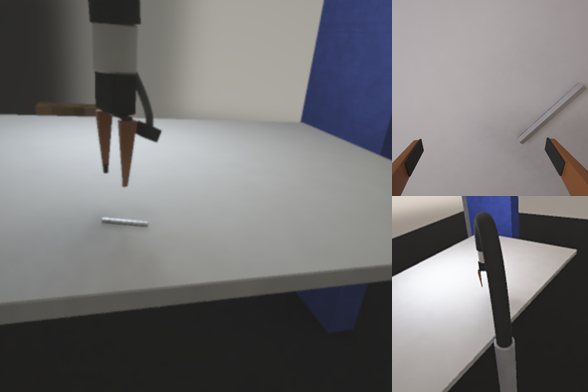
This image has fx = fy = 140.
lens-to-spot at (x=432, y=82) distance: 120 mm
the spot at (x=552, y=190) vs the spot at (x=403, y=119) closest: the spot at (x=403, y=119)
the spot at (x=555, y=58) depth: 119 mm
the spot at (x=534, y=46) camera distance: 114 mm
camera-to-spot at (x=542, y=165) distance: 164 mm
range to the spot at (x=547, y=92): 130 mm
